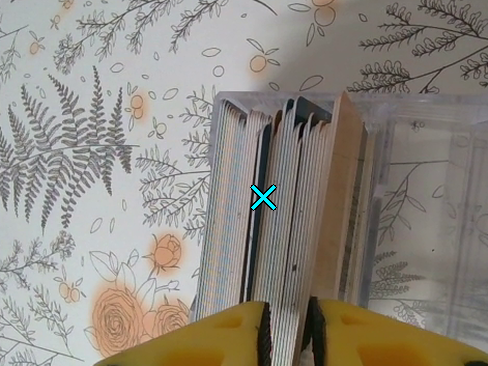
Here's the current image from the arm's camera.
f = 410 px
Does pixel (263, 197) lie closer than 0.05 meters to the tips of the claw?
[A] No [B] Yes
B
